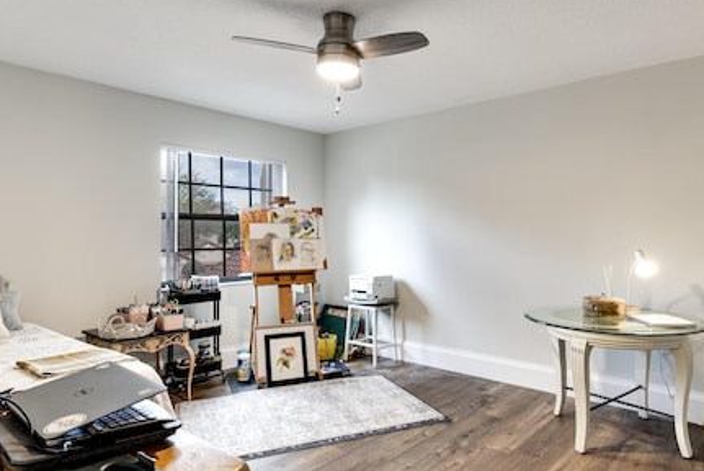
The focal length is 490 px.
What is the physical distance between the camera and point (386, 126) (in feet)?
16.4

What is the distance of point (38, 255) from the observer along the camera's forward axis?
3.70 m

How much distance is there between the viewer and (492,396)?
12.1ft

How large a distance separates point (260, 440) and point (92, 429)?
2119 mm

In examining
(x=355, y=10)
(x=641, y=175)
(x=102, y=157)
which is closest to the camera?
(x=355, y=10)

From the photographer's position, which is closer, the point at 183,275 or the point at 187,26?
the point at 187,26

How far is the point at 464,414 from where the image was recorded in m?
3.37

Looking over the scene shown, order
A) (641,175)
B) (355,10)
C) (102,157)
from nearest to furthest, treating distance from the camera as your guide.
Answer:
1. (355,10)
2. (641,175)
3. (102,157)

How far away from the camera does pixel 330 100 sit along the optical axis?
14.0 ft

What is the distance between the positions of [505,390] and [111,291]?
321 centimetres

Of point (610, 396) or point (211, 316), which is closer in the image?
point (610, 396)

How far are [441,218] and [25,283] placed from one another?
10.7 feet

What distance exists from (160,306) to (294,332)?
1.09 m

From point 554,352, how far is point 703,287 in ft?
3.61

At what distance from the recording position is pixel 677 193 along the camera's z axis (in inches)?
124

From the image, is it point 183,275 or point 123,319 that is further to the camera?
point 183,275

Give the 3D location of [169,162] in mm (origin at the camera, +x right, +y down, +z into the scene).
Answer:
(-1603, -644, 4502)

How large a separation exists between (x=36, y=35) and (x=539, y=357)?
404 centimetres

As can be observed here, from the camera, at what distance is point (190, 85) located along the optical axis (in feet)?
13.0

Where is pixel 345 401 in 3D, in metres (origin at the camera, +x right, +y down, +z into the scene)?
(-0.04, 1.22, 3.63)

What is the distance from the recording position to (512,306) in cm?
400

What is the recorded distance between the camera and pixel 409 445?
2.90m

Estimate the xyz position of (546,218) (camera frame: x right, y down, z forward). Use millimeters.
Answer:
(1551, -136, 3799)
